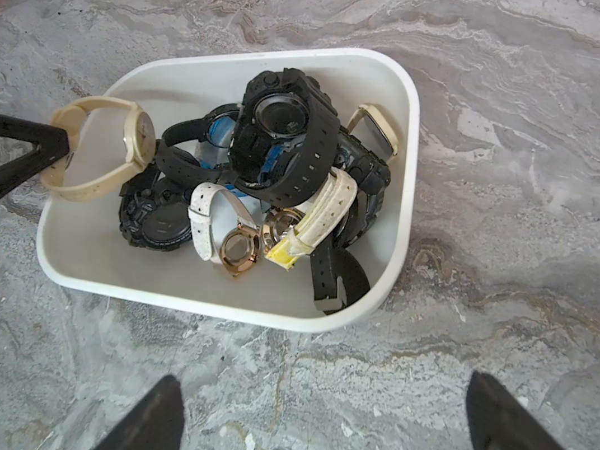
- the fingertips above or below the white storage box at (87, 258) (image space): below
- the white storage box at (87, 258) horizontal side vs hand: left
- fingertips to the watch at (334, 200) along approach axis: 11 cm
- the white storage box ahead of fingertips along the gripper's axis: 15 cm
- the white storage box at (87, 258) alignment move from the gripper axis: 17 cm left and 7 cm down
